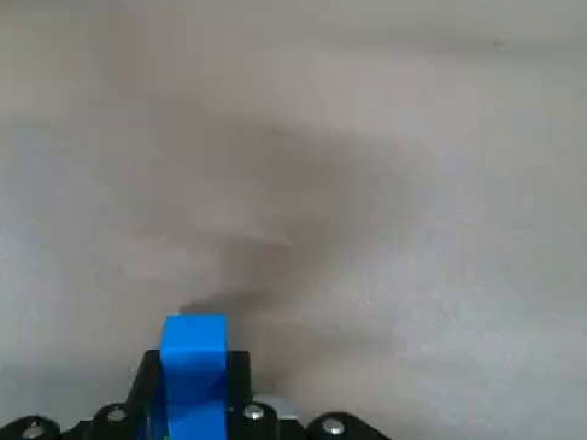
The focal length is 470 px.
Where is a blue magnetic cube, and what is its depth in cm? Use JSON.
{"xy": [193, 346], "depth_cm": 13.5}
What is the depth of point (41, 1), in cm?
13.9
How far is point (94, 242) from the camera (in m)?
0.156
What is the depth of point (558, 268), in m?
0.139
